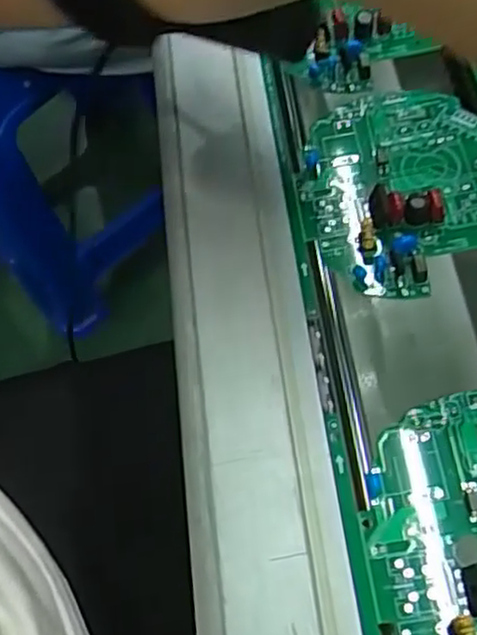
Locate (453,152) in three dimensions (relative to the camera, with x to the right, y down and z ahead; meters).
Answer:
(0.089, -0.068, 0.280)

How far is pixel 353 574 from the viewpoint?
212mm

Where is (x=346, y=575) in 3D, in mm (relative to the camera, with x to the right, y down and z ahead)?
(33, 80, 209)

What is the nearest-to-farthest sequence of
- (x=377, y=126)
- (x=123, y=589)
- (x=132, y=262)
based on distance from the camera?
(x=377, y=126) < (x=123, y=589) < (x=132, y=262)

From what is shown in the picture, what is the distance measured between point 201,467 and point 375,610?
0.230ft

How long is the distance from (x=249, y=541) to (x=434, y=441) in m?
0.070

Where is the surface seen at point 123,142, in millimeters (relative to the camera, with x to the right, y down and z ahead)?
(-239, -365, 1430)

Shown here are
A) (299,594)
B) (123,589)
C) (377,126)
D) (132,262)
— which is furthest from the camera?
(132,262)

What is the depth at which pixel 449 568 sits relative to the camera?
8.17 inches

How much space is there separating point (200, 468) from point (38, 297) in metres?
0.917

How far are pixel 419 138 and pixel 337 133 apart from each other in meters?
0.034

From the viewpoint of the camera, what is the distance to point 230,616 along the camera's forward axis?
19.9 cm

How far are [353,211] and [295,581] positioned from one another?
0.142 metres

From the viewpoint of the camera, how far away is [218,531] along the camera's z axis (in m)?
0.212

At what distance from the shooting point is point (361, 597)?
0.208 meters

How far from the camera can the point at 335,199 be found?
10.93 inches

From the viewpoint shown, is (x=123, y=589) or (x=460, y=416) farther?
(x=123, y=589)

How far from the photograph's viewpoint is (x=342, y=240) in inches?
10.51

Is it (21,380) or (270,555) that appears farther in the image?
(21,380)

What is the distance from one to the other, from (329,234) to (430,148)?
5.9cm

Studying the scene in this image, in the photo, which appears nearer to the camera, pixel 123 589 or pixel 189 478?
pixel 189 478

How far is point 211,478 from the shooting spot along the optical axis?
22.2 cm

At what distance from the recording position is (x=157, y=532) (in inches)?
16.53
